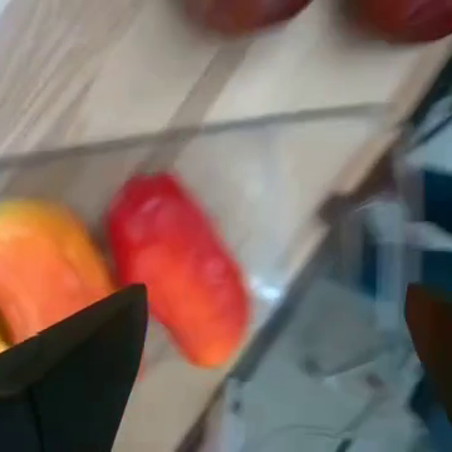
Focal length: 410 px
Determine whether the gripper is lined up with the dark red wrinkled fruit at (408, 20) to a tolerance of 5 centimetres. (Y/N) N
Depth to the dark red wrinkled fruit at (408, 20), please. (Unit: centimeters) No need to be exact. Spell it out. twenty-two centimetres
